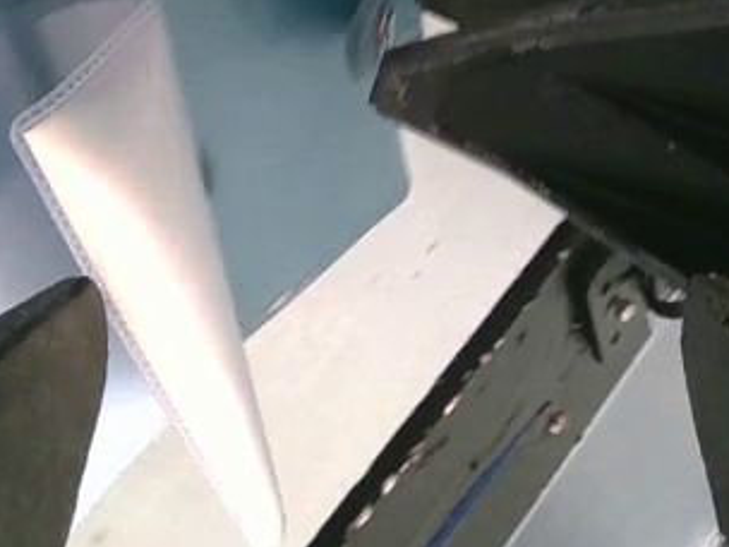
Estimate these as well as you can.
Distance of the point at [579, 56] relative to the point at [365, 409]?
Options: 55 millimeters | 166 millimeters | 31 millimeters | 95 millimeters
166 millimeters
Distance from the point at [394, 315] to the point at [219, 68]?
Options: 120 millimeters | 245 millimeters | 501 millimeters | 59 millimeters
120 millimeters
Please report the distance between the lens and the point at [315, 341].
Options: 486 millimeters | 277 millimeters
277 millimeters
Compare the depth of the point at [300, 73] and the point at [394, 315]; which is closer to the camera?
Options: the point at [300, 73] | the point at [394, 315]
the point at [300, 73]
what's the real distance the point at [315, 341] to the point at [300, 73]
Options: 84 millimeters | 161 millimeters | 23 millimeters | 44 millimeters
84 millimeters
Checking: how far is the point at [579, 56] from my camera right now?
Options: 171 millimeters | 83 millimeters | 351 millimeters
171 millimeters
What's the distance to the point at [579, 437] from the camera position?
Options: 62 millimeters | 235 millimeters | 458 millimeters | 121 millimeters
458 millimeters
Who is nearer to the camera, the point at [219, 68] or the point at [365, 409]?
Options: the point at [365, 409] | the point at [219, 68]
the point at [219, 68]
